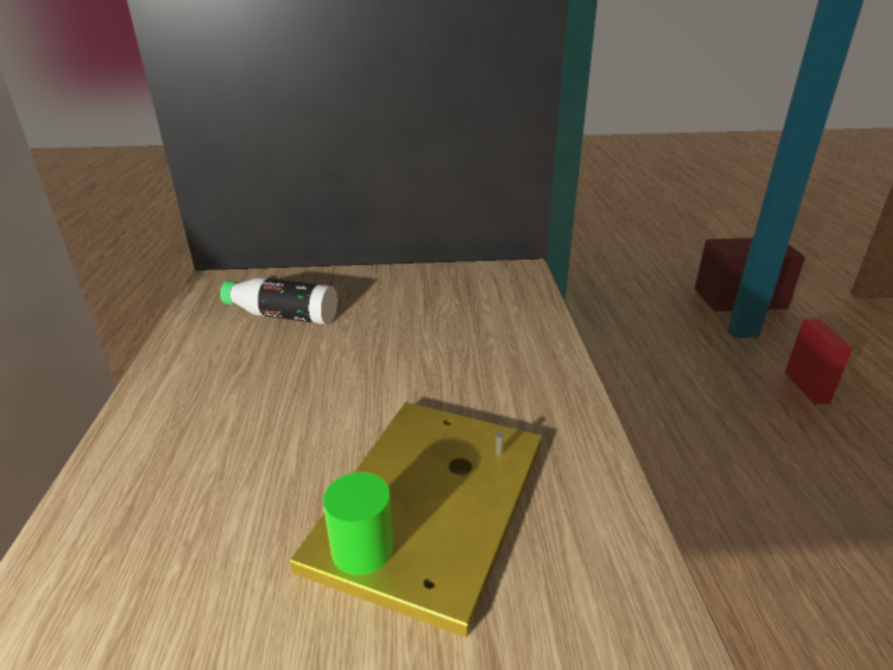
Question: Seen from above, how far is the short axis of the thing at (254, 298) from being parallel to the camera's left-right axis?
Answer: about 75°

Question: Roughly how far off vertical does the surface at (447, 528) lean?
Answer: about 90°

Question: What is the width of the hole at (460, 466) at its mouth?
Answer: about 0.021 metres

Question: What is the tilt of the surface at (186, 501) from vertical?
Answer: about 90°

